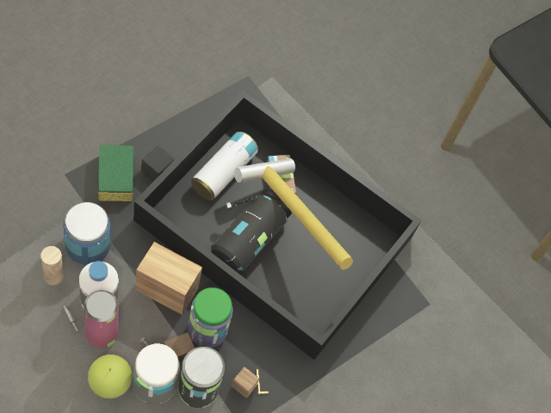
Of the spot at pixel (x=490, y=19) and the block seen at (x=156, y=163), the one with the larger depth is the spot at pixel (x=490, y=19).
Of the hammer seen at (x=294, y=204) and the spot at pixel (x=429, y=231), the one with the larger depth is the spot at pixel (x=429, y=231).
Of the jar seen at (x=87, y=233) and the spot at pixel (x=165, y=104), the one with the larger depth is the spot at pixel (x=165, y=104).
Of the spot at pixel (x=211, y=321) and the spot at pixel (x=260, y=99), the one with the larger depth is the spot at pixel (x=260, y=99).
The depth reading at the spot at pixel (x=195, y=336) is 1.80 meters.
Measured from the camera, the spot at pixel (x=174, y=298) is 1.80 meters away.
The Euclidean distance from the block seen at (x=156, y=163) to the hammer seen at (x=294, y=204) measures 0.27 meters.
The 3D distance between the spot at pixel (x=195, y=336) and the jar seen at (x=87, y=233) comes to 0.25 meters.
